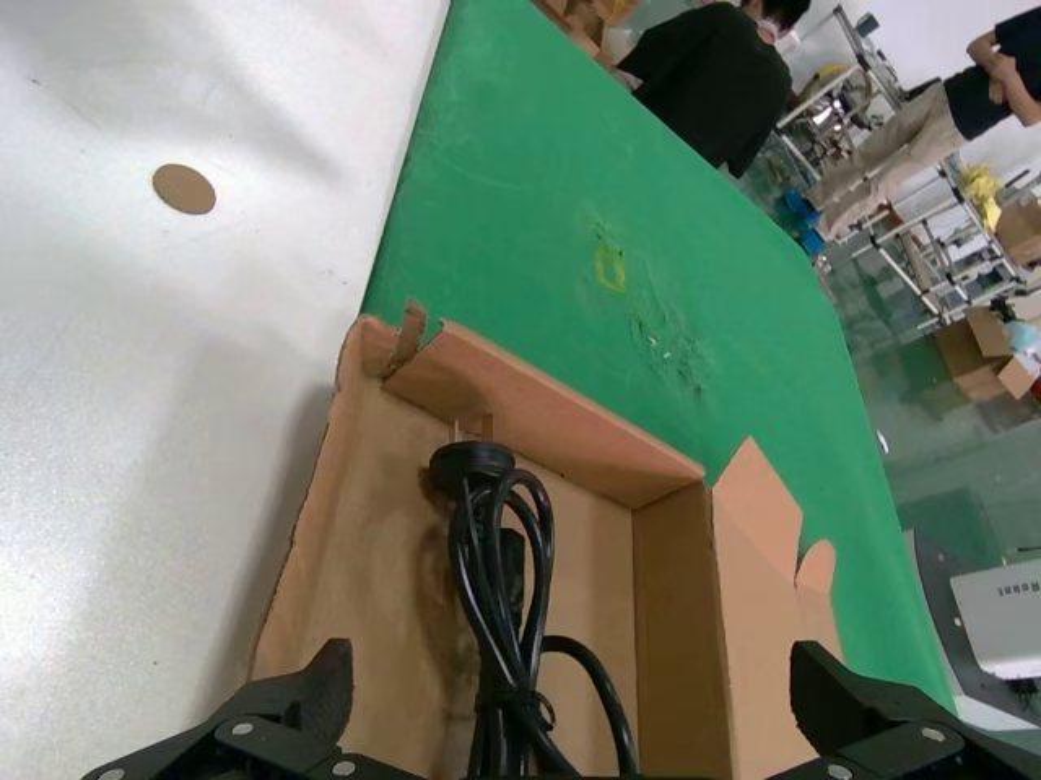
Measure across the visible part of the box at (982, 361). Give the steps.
Actual size ≈ 61.9 cm
Edge pixels: (958, 321), (1002, 393)
Size in the image = √((1002 - 958)² + (393 - 321)²) = 84 px
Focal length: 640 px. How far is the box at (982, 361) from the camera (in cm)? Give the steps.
Distance = focal length · actual size / size in the image = 640 · 61.9 / 84 = 471.6 cm
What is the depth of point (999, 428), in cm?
477.0
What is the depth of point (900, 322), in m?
4.350
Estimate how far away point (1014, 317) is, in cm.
461.3
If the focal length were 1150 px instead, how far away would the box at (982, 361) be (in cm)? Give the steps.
Distance = focal length · actual size / size in the image = 1150 · 61.9 / 84 = 847.4 cm
